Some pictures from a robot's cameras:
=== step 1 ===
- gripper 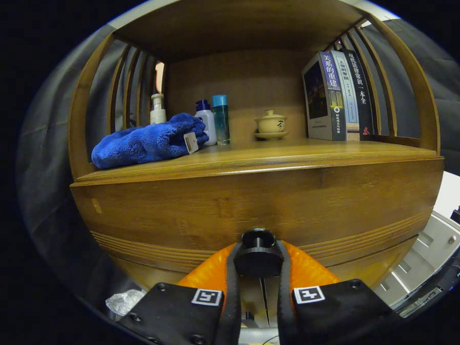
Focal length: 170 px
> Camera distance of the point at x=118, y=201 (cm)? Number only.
16.1
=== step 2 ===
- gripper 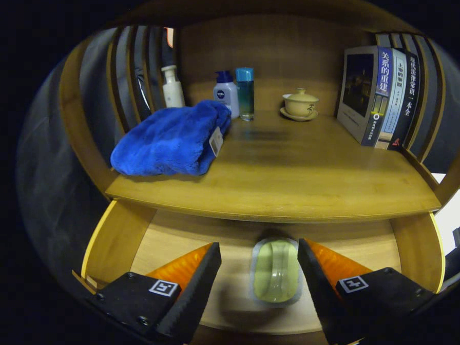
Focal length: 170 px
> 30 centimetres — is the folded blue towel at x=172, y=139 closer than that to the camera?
Yep.
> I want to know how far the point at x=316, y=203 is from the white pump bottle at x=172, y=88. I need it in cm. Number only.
38.2
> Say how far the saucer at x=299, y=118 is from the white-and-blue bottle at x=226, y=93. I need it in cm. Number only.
17.5
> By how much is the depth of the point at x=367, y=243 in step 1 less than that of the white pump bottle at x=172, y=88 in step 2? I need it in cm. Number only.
19.7
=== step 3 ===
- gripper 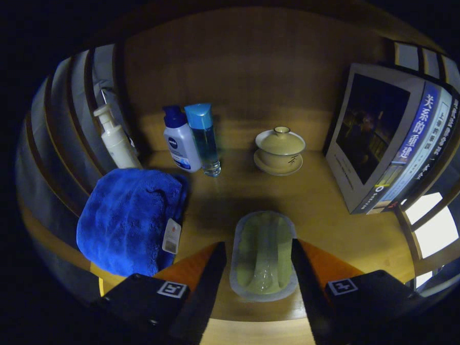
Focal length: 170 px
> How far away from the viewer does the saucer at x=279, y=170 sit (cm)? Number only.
27.7
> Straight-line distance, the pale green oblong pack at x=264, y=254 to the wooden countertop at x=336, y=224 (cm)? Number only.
13.7
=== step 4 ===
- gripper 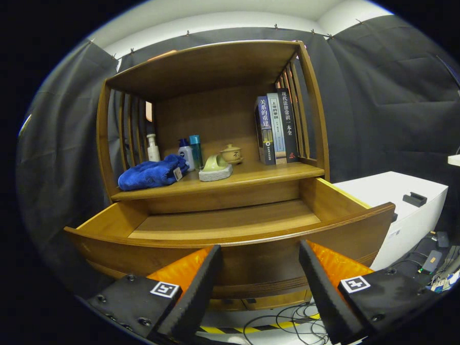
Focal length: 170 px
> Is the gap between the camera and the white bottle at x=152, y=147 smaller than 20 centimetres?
Nope.
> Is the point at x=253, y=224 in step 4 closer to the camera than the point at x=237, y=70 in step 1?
Yep.
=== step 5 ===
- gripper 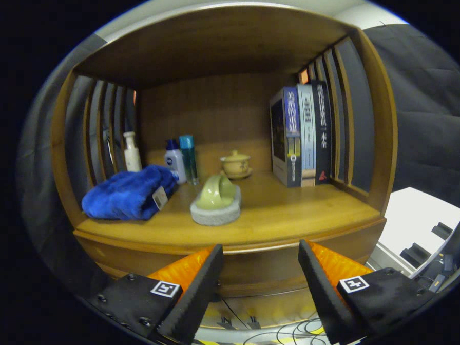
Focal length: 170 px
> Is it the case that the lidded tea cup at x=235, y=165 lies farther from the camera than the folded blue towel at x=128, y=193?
Yep.
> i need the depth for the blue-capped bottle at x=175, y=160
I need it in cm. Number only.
44.5
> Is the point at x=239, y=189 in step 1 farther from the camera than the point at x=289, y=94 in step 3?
Nope.
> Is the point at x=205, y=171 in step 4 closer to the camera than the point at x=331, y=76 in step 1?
Nope.
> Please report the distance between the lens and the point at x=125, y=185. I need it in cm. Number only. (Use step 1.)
15.3
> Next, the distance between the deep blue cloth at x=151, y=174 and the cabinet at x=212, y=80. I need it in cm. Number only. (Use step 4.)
43.4
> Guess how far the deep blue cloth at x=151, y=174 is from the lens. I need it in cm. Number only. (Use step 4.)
39.1
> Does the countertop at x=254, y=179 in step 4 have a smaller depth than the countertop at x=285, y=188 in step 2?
Nope.
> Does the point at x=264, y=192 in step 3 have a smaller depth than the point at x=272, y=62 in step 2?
Yep.
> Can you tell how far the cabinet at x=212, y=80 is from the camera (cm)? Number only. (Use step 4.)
53.4
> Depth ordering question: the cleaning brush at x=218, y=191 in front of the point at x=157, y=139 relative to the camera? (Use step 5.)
Yep.
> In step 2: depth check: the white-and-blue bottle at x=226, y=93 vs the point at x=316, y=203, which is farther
white-and-blue bottle at x=226, y=93
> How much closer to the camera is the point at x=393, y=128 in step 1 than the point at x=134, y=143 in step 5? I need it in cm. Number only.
24.2
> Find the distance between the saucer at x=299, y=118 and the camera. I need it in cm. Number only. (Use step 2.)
33.3
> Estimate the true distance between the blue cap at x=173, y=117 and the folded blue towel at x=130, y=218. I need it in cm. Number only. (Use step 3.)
17.6
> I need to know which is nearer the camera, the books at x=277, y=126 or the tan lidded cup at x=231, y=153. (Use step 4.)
books
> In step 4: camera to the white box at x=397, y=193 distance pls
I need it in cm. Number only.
34.1
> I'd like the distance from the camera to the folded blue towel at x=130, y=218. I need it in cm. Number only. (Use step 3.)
17.1
